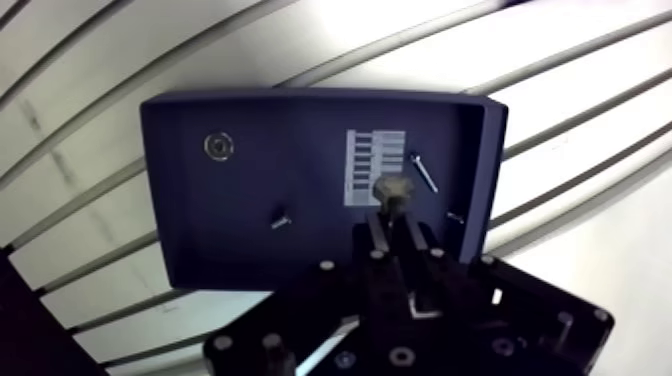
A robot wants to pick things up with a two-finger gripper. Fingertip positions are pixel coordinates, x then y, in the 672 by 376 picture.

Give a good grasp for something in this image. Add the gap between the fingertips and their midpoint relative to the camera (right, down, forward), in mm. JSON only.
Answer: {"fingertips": [[132, 140], [195, 138]], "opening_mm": 42, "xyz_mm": [-96, -32, 218]}

